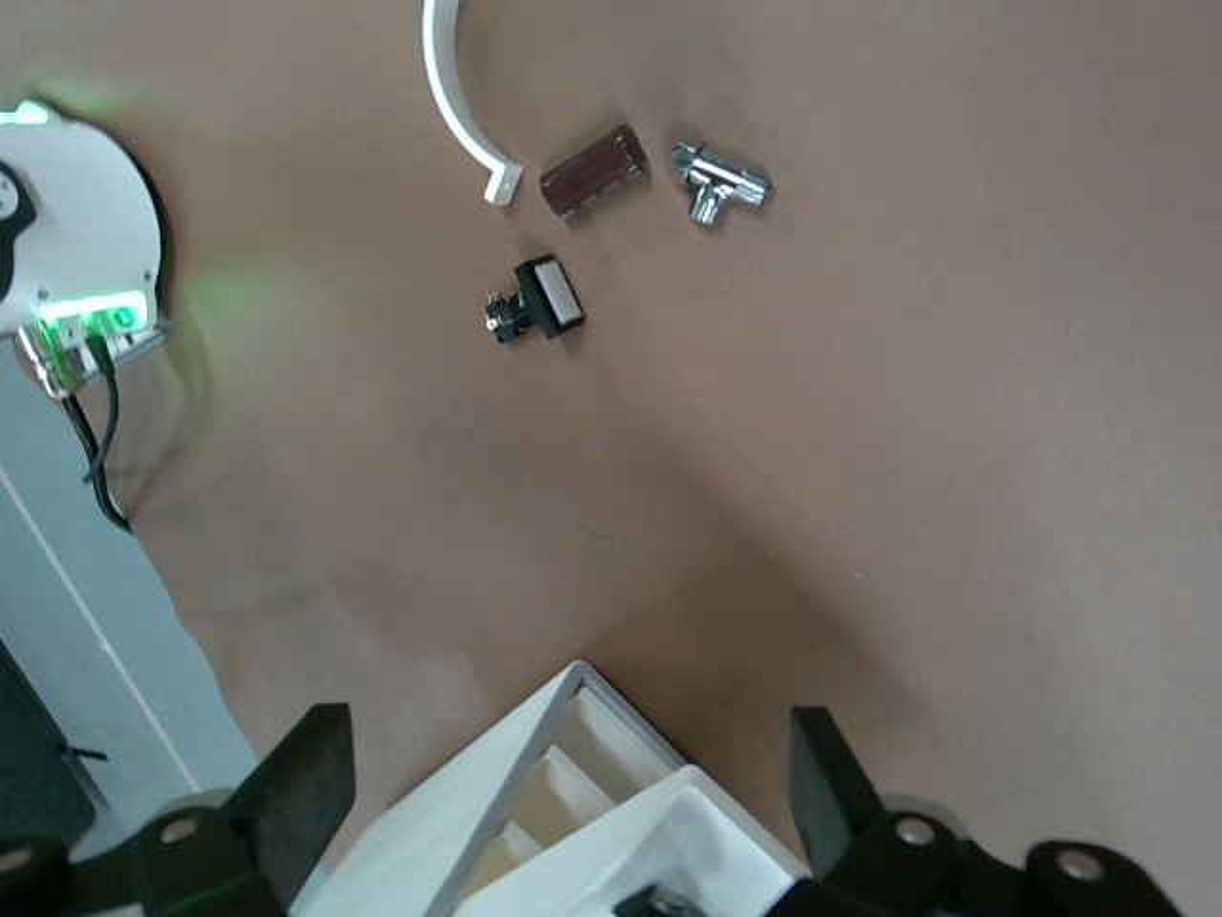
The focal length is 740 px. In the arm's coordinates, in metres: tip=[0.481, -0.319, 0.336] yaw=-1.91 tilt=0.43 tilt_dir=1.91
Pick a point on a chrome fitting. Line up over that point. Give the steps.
Chrome fitting: pixel (716, 178)
Going straight down, the gripper lands at: (781, 384)
Offset right in the picture ≈ -0.040 m
Offset up in the picture ≈ 0.123 m
Picture right, in the arm's axes = (cos(yaw), sin(yaw)) = (cos(-1.91), sin(-1.91)) = (-0.333, -0.943)
Picture up, in the arm's axes = (-sin(yaw), cos(yaw)) = (0.943, -0.333)
Move = offset right × picture right + offset up × picture up = -0.040 × (-0.333, -0.943) + 0.123 × (0.943, -0.333) = (0.129, -0.003) m
New position = tip + move = (0.481, -0.319) + (0.129, -0.003) = (0.610, -0.322) m
Distance to move = √(0.129² + (-0.003)²) = 0.129 m
Lined up already (within 0.02 m)? 0.129 ≥ 0.02, so no
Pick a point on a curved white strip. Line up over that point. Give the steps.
Curved white strip: pixel (451, 106)
Going straight down, the gripper lands at: (781, 384)
Offset right in the picture ≈ -0.210 m
Offset up in the picture ≈ 0.170 m
Picture right, in the arm's axes = (cos(yaw), sin(yaw)) = (cos(-1.91), sin(-1.91)) = (-0.333, -0.943)
Picture up, in the arm's axes = (-sin(yaw), cos(yaw)) = (0.943, -0.333)
Move = offset right × picture right + offset up × picture up = -0.210 × (-0.333, -0.943) + 0.170 × (0.943, -0.333) = (0.230, 0.141) m
New position = tip + move = (0.481, -0.319) + (0.230, 0.141) = (0.711, -0.178) m
Distance to move = √(0.230² + 0.141²) = 0.270 m
Lined up already (within 0.02 m)? 0.270 ≥ 0.02, so no
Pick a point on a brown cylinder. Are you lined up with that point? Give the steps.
Brown cylinder: pixel (592, 170)
Going straight down, the gripper lands at: (781, 384)
Offset right in the picture ≈ -0.114 m
Offset up in the picture ≈ 0.128 m
Picture right, in the arm's axes = (cos(yaw), sin(yaw)) = (cos(-1.91), sin(-1.91)) = (-0.333, -0.943)
Picture up, in the arm's axes = (-sin(yaw), cos(yaw)) = (0.943, -0.333)
Move = offset right × picture right + offset up × picture up = -0.114 × (-0.333, -0.943) + 0.128 × (0.943, -0.333) = (0.159, 0.065) m
New position = tip + move = (0.481, -0.319) + (0.159, 0.065) = (0.640, -0.254) m
Distance to move = √(0.159² + 0.065²) = 0.172 m
Lined up (within 0.02 m)? 0.172 ≥ 0.02, so no
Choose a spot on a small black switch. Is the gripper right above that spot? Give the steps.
Small black switch: pixel (537, 302)
Going straight down, the gripper lands at: (781, 384)
Offset right in the picture ≈ -0.151 m
Offset up in the picture ≈ 0.050 m
Picture right, in the arm's axes = (cos(yaw), sin(yaw)) = (cos(-1.91), sin(-1.91)) = (-0.333, -0.943)
Picture up, in the arm's axes = (-sin(yaw), cos(yaw)) = (0.943, -0.333)
Move = offset right × picture right + offset up × picture up = -0.151 × (-0.333, -0.943) + 0.050 × (0.943, -0.333) = (0.097, 0.126) m
New position = tip + move = (0.481, -0.319) + (0.097, 0.126) = (0.578, -0.193) m
Distance to move = √(0.097² + 0.126²) = 0.159 m
Lined up (within 0.02 m)? 0.159 ≥ 0.02, so no
